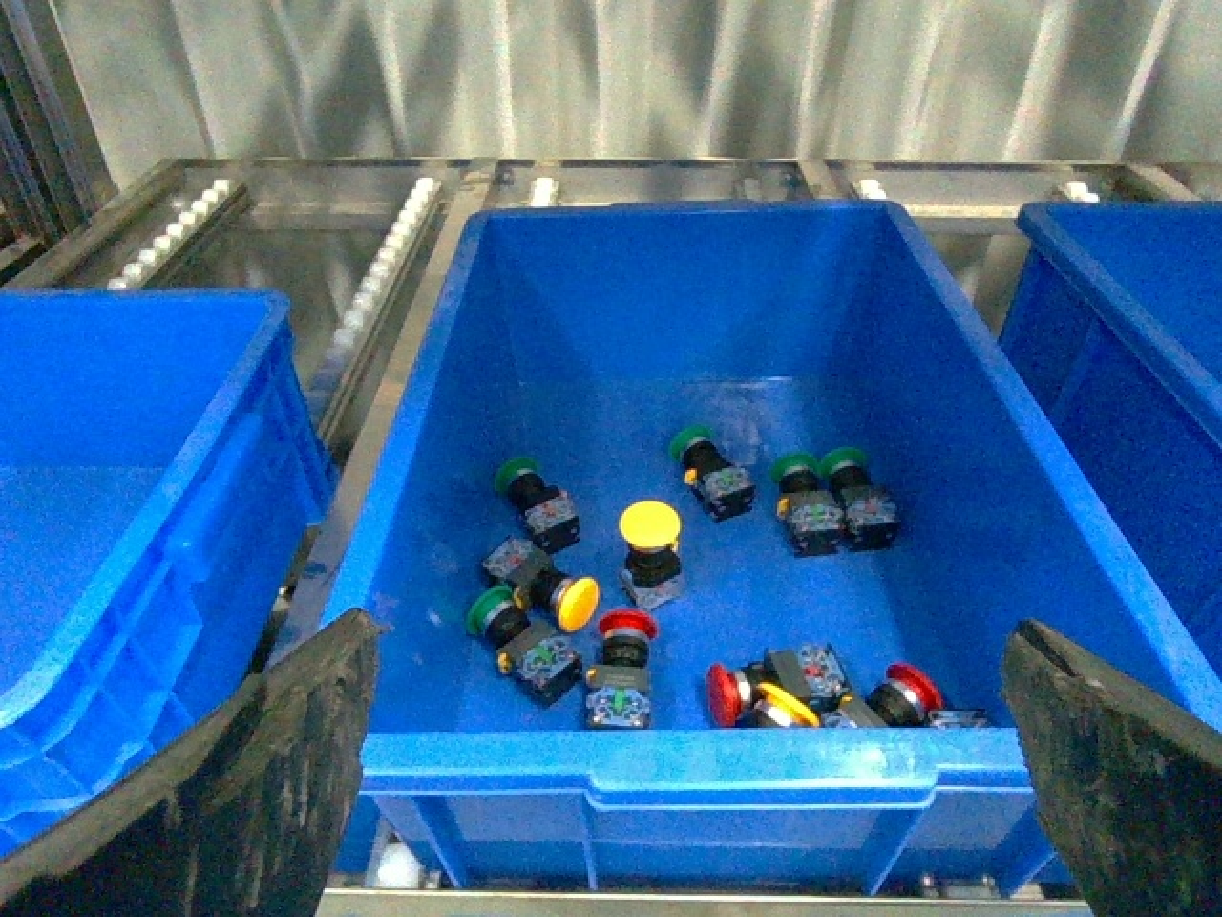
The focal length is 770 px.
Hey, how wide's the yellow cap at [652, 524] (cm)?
Maybe 4cm.
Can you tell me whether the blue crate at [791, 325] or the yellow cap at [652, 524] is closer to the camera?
The yellow cap, I think.
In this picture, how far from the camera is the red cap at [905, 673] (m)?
Depth: 0.46m.
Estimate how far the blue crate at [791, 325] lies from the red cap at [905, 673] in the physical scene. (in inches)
Just about 15in.
